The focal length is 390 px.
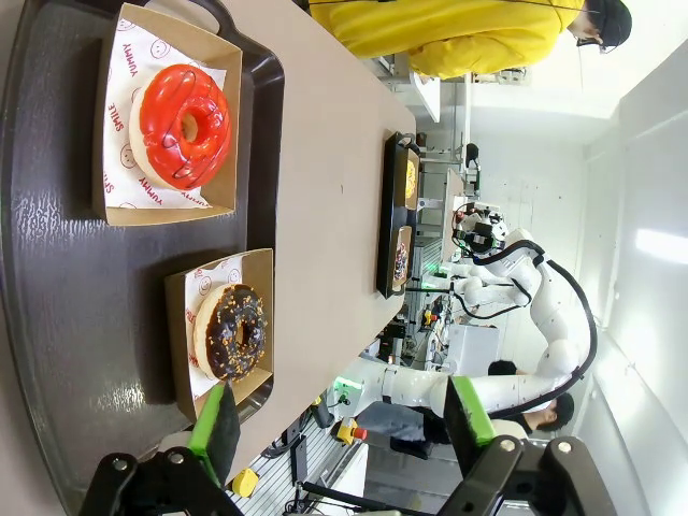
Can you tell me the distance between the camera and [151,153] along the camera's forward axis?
0.231 m

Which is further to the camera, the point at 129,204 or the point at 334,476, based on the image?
the point at 334,476

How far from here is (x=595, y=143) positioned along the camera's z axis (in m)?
3.865

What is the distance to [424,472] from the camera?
355.0 cm

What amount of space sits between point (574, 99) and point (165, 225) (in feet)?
15.577

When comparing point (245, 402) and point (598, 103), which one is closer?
point (245, 402)

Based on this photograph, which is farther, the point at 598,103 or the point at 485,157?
the point at 485,157

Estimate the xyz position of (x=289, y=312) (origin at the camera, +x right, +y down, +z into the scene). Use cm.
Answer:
(-7.2, 6.6, 51.5)

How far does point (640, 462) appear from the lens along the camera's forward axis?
197.7cm

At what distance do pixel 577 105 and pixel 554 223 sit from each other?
1480mm

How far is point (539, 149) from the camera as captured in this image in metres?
4.170

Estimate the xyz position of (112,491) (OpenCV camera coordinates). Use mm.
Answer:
(-56, 55, 70)

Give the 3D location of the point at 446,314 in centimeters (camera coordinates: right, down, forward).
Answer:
(81.5, 40.6, 298.7)

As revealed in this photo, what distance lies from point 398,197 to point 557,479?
832 millimetres

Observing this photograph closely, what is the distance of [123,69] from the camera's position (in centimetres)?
21.7

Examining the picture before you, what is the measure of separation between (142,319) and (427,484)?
398.1cm

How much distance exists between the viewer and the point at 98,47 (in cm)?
19.7

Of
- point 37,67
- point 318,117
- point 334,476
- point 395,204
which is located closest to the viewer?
point 37,67

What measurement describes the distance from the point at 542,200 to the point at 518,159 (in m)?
0.583

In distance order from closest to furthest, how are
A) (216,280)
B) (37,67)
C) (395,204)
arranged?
(37,67) → (216,280) → (395,204)

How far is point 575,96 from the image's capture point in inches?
143.12

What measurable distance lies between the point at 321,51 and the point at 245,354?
0.425 meters

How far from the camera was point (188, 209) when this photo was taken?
290 mm
